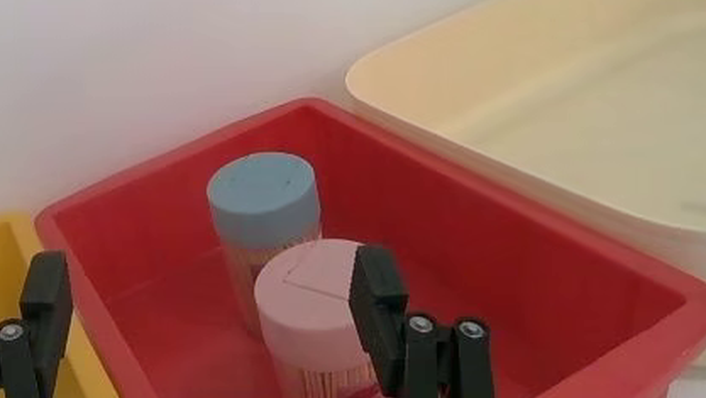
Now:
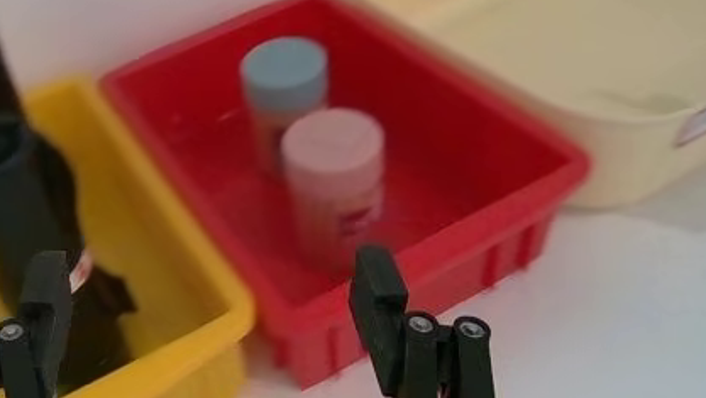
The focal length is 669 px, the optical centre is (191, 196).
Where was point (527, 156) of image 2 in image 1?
[611, 294]
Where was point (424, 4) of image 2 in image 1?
[439, 113]
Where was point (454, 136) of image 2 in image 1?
[498, 269]
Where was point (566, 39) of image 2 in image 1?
[621, 144]
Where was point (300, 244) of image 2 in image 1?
out of view
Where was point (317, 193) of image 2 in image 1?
[306, 361]
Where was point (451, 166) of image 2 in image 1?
[498, 311]
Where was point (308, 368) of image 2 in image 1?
out of view
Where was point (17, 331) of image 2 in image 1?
on the gripper
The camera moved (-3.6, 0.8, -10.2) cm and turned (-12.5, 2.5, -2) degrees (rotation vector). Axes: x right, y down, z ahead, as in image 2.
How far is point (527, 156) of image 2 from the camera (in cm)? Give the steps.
In image 1: (611, 294)
Lens distortion: small
With the camera's turn undone = (611, 294) rotated by (12.5, -2.5, 2) degrees = (566, 160)
Shift in x = 566 - 527 = 39 px
Pixels from centre = 566 - 191 = 375 px
Depth = (focal length * move right - pixels from centre * move ahead) / shift = (669 * (-3.6) - 375 * (-10.2)) / 39 = (-2408.4 - (-3825)) / 39 = 1416.6 / 39 = 36.3 cm
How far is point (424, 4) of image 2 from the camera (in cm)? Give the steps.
In image 1: (439, 113)
Lens distortion: small
With the camera's turn undone = (439, 113) rotated by (12.5, -2.5, 2) degrees = (423, -30)
Shift in y = -30 - 4 = -34 px
Pixels from centre = -30 - 196 = -226 px
Depth = (focal length * move down - pixels from centre * move ahead) / shift = (669 * 0.8 - (-226) * (-10.2)) / (-34) = (535.2 - 2305.2) / (-34) = -1770 / (-34) = 52.1 cm
